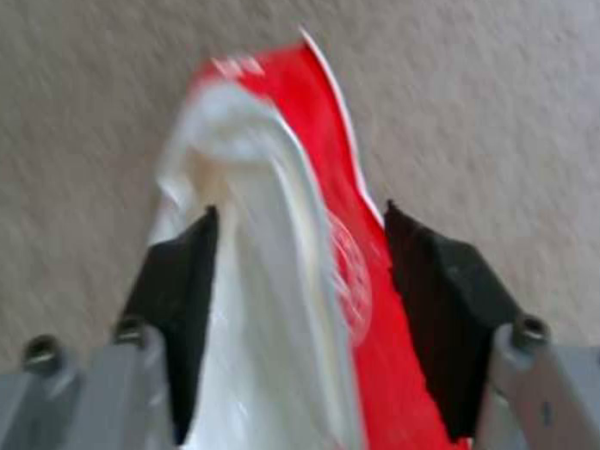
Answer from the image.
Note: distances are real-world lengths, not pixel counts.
[INFO] dist the point at <596, 157> to the point at <581, 292>: 75 millimeters.
[INFO] farther object (the point at <21, 89> | the point at <310, 62>): The point at <310, 62>.
[INFO] shallower of the point at <596, 157> and the point at <355, 82>: The point at <355, 82>.
